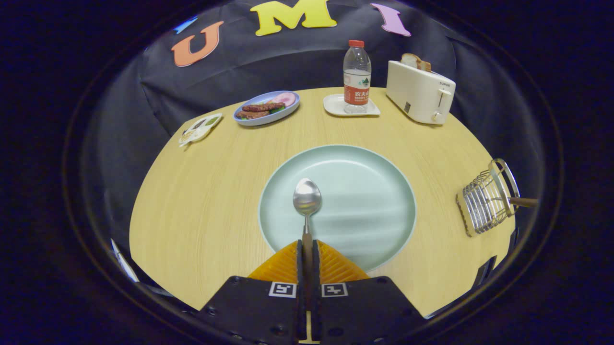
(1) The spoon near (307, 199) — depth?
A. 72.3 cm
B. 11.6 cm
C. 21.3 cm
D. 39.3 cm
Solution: C
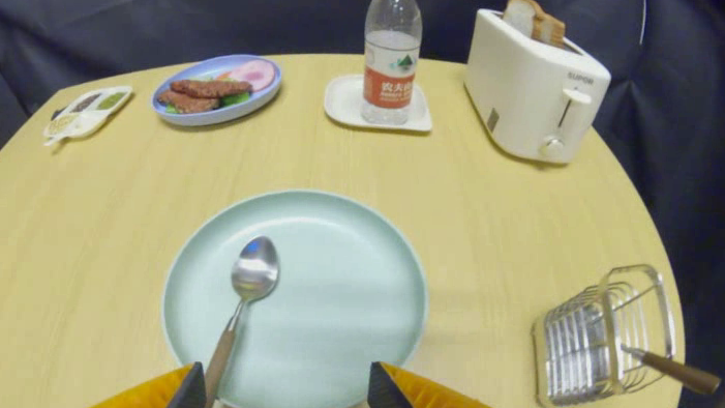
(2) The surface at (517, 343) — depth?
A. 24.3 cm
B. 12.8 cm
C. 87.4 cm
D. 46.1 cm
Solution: A
